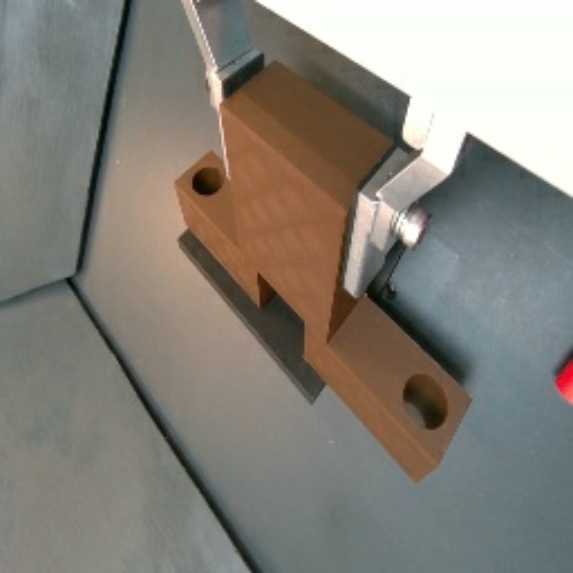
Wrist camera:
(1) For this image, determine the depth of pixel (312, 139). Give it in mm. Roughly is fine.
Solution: approx. 120 millimeters
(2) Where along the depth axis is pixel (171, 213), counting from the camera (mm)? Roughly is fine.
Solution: approx. 288 millimeters
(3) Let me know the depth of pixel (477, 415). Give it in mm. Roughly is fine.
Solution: approx. 182 millimeters
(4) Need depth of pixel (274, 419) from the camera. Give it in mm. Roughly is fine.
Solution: approx. 255 millimeters
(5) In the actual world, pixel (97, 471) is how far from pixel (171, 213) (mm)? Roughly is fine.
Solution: approx. 184 millimeters
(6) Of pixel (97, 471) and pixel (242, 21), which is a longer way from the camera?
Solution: pixel (97, 471)
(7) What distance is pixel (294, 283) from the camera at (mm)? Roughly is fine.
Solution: approx. 154 millimeters
